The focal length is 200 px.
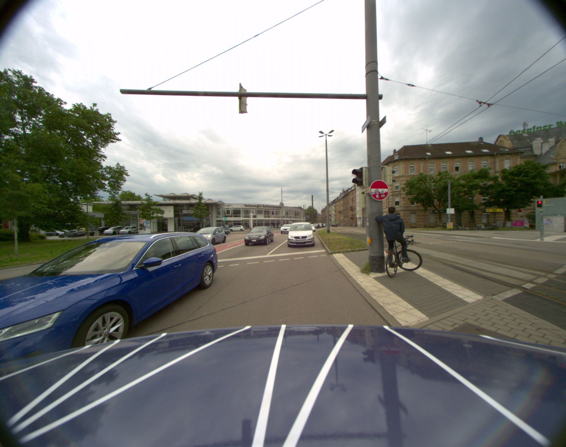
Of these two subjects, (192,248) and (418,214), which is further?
(418,214)

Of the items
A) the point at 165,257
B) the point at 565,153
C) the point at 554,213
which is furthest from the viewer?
the point at 565,153

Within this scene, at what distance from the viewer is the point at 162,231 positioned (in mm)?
46902

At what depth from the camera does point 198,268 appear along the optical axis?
4.54 m

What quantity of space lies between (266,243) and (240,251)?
101 inches

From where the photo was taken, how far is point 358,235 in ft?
78.8

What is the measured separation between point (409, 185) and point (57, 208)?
51968 mm

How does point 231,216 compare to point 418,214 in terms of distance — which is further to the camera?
point 231,216

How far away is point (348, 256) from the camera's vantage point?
9250 mm

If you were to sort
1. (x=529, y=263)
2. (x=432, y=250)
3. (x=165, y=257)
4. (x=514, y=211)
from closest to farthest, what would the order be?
(x=165, y=257) → (x=529, y=263) → (x=432, y=250) → (x=514, y=211)

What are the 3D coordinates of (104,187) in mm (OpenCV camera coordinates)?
(-22107, -4647, 24396)

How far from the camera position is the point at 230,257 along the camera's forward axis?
10620 mm

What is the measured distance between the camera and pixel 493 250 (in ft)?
34.7

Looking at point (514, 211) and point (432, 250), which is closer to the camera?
point (432, 250)

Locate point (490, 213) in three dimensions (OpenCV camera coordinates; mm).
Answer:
(43471, -2669, 41882)

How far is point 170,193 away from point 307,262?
194ft

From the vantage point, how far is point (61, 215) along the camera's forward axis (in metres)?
23.5

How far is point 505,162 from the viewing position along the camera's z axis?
41.8 meters

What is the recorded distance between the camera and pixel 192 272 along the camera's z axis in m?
4.33

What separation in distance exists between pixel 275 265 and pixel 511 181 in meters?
47.1

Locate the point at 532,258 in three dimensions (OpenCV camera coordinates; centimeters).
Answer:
(1030, 137, 823)

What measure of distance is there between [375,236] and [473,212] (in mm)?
29067

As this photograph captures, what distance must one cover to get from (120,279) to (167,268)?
87cm
